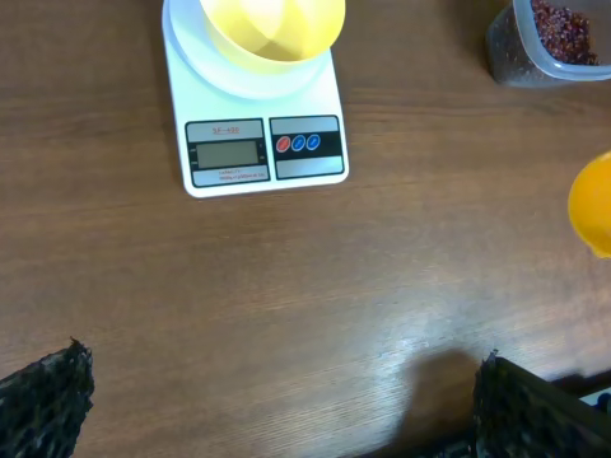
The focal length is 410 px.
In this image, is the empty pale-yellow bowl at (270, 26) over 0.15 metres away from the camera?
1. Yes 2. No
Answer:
1. Yes
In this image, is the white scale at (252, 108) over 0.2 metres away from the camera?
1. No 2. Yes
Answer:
2. Yes
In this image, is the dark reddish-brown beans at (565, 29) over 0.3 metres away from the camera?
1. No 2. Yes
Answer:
2. Yes
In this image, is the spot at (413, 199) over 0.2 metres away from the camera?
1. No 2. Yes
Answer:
2. Yes
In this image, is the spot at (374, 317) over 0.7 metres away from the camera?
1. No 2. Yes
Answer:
1. No
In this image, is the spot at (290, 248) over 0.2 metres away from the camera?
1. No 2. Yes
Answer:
2. Yes
